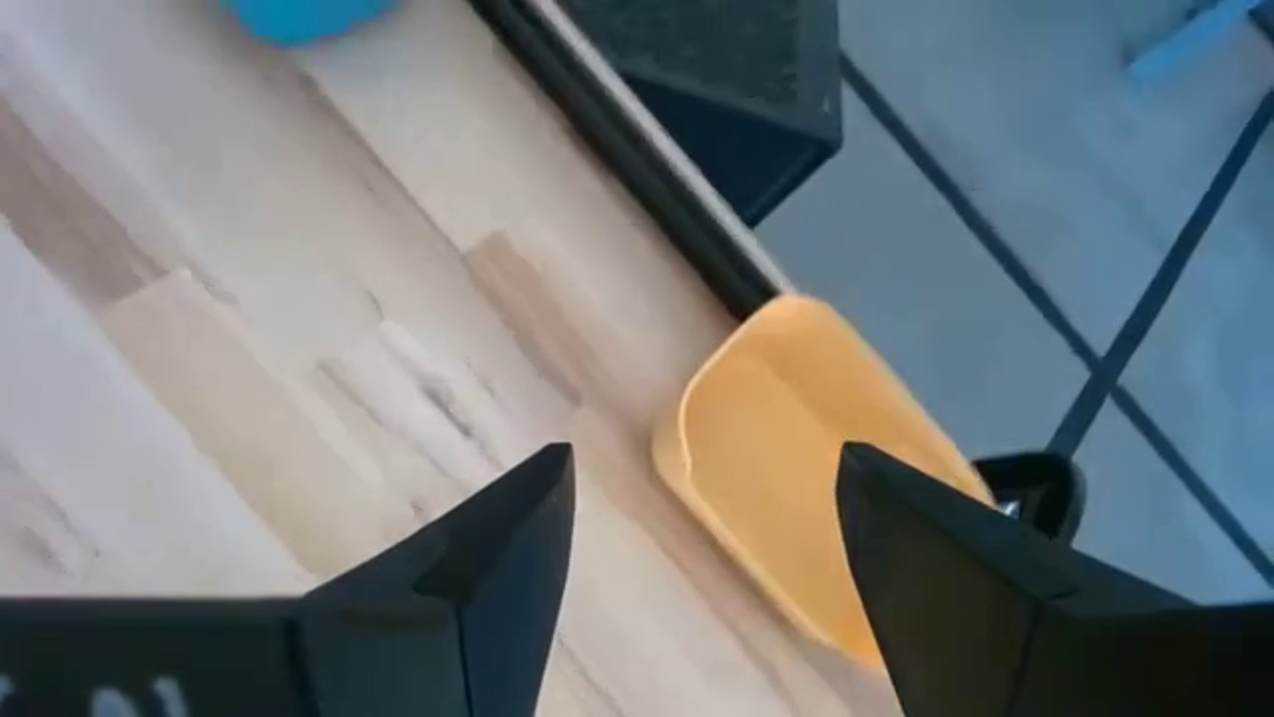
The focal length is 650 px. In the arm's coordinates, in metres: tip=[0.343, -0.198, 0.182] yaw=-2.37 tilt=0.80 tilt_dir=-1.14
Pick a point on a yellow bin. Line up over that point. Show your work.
Yellow bin: at (799, 469)
Where the gripper would land: (526, 558)
Error right in the image: about 0.133 m
Error up in the image: about 0.046 m
Image right, in the arm's axes = (cos(yaw), sin(yaw)) = (cos(-2.37), sin(-2.37)) = (-0.717, -0.697)
Image up, in the arm's axes = (-sin(yaw), cos(yaw)) = (0.697, -0.717)
Move = error right * image right + error up * image up = 0.133 * (-0.717, -0.697) + 0.046 * (0.697, -0.717) = (-0.063, -0.126) m
Target = tip + move = (0.343, -0.198) + (-0.063, -0.126) = (0.280, -0.324) m
Length of the move = sqrt((-0.063)^2 + (-0.126)^2) = 0.141 m
Already lined up (within 0.02 m)? 0.141 >= 0.02, so no
